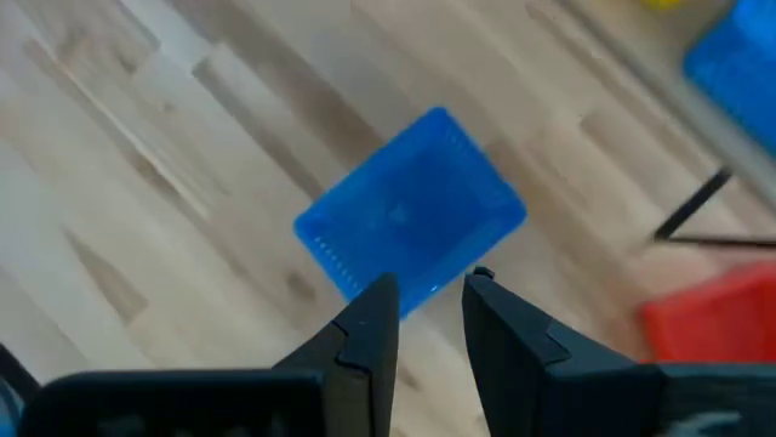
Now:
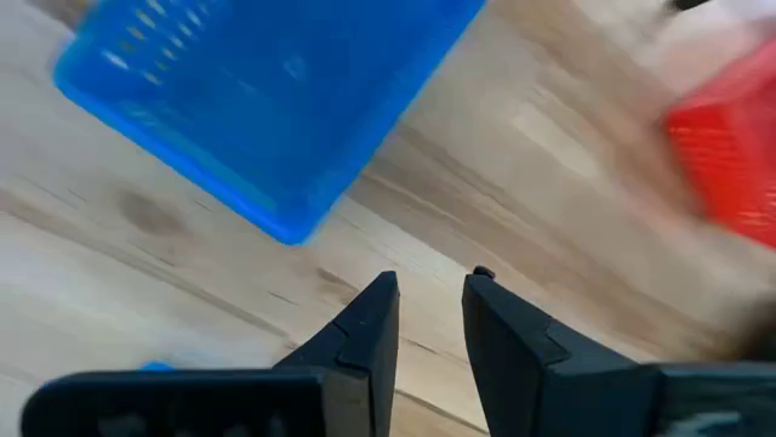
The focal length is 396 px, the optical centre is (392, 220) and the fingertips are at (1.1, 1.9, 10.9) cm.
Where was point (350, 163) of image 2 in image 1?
[427, 283]
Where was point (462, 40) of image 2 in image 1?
[511, 236]
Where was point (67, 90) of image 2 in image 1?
[298, 230]
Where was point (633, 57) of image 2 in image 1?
[623, 266]
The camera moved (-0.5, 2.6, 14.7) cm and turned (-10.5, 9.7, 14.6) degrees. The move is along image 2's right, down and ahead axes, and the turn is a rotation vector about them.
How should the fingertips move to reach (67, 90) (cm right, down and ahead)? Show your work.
Match in image 1: (298, 230)
Lens distortion: small
Without the rotation = (298, 230) rotated by (10.5, -9.7, -14.6) degrees = (220, 190)
Disparity in x = 220 - 67 = 153 px
Pixels from centre = 220 - 392 = -172 px
Depth = (focal length * move right - pixels from centre * move ahead) / disparity = (396 * (-0.5) - (-172) * 14.7) / 153 = (-198 - (-2528.4)) / 153 = 2330.4 / 153 = 15.2 cm
Right of the camera ~ -12.7 cm
Down from the camera ~ -5.1 cm
Offset = (right, down, depth) - fingertips = (-12.7, -5.1, 15.2) - (1.1, 1.9, 10.9) = (-13.8, -7.0, 4.3) cm
Between the fingers? no
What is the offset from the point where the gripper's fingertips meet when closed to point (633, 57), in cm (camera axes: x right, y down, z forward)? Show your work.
Match in image 1: (623, 266)
Lens distortion: small
Without the rotation = (623, 266) rotated by (10.5, -9.7, -14.6) degrees = (537, 146)
Disparity in x = 537 - 633 = -96 px
Pixels from centre = 537 - 392 = 145 px
Depth = (focal length * move right - pixels from centre * move ahead) / disparity = (396 * (-0.5) - 145 * 14.7) / (-96) = (-198 - 2131.5) / (-96) = -2329.5 / (-96) = 24.3 cm
Right of the camera ~ 15.0 cm
Down from the camera ~ -10.2 cm
Offset = (right, down, depth) - fingertips = (15.0, -10.2, 24.3) - (1.1, 1.9, 10.9) = (13.9, -12.1, 13.4) cm
Between the fingers? no
